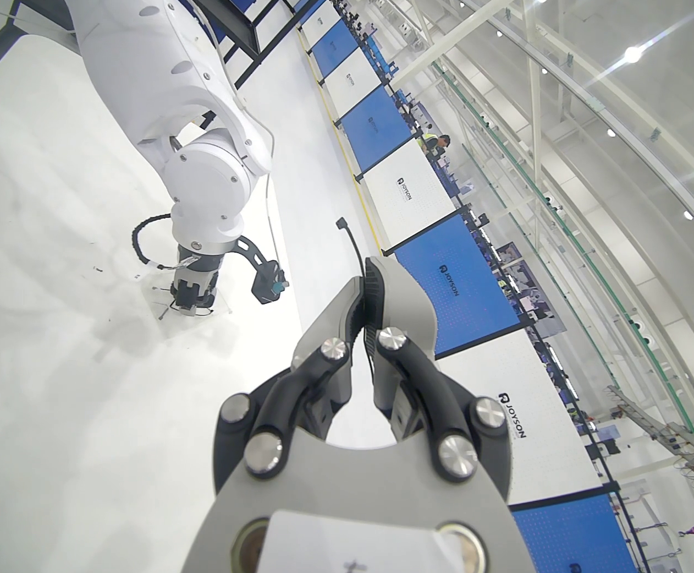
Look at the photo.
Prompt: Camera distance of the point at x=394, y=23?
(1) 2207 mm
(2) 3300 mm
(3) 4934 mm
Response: 3

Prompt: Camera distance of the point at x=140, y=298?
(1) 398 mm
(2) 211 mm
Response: 1

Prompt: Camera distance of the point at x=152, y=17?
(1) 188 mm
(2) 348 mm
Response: 1

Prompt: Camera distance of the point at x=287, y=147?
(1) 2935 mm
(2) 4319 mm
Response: 1

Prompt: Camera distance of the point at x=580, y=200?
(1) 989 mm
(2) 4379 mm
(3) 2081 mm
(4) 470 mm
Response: 2

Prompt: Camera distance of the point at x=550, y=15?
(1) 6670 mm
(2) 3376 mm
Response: 2

